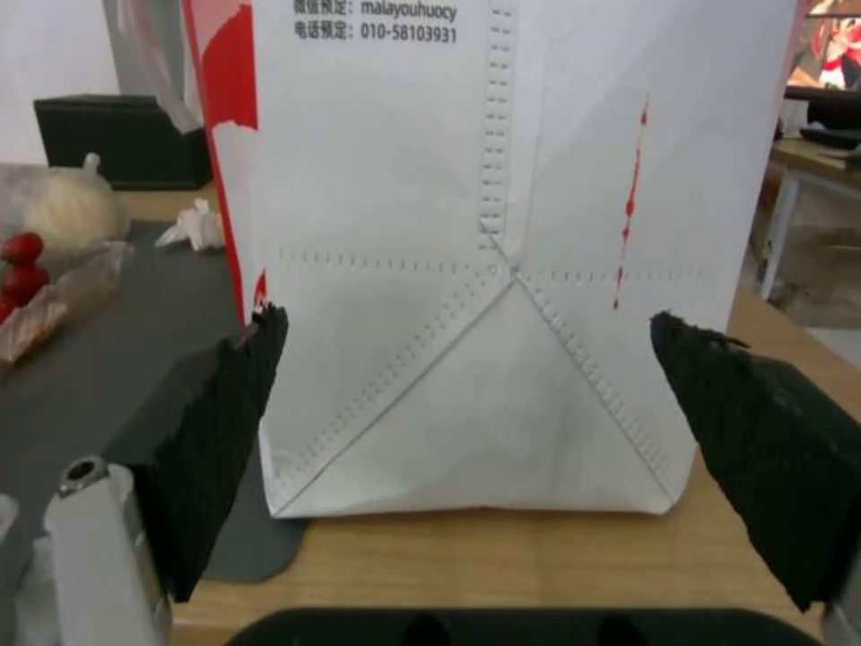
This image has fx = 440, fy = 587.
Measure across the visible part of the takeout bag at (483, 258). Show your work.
True size ≈ 21.2 cm
Edge pixels: (231, 258), (741, 258)
Size in pixels = 741 − 231 = 510 px
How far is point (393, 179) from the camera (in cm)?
16.4
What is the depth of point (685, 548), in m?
0.211
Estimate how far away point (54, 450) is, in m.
0.263
